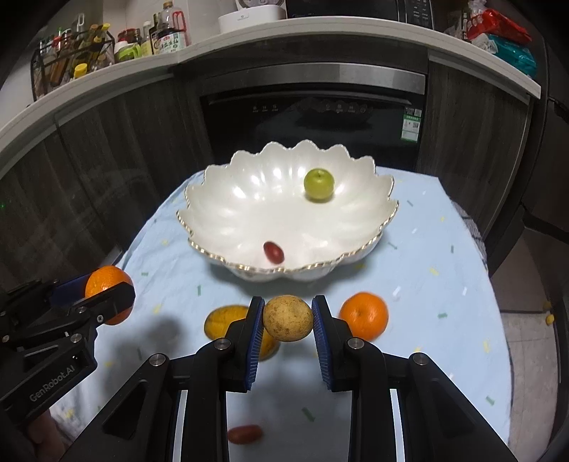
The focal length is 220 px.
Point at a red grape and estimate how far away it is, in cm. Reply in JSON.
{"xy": [273, 252], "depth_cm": 25.3}
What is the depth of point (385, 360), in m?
0.066
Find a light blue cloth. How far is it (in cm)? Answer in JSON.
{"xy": [425, 267], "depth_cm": 23.4}
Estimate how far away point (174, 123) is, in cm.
48.3
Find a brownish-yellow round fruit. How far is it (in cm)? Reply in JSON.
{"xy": [287, 318], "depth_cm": 10.2}
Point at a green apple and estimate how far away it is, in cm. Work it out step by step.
Pixel: (319, 180)
Edge pixels: (303, 184), (334, 184)
Size in pixels = 334 - 303 = 31 px
True size: about 4.5 cm
Distance = focal length * true size / size in pixels = 220 * 4.5 / 31 = 31.9 cm
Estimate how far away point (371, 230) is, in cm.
24.1
